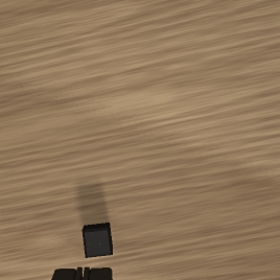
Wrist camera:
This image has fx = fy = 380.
The range from the camera to the cube near <97, 239> is 23.8 cm.
Relative to the camera, pixel <261, 254> sits at a depth of 26.2 cm.
Pixel <23, 228> lies at roughly 25.2 cm from the camera.
Pixel <147, 51> is at a depth of 25.9 cm.
The depth at pixel <39, 164> is 25.3 cm.
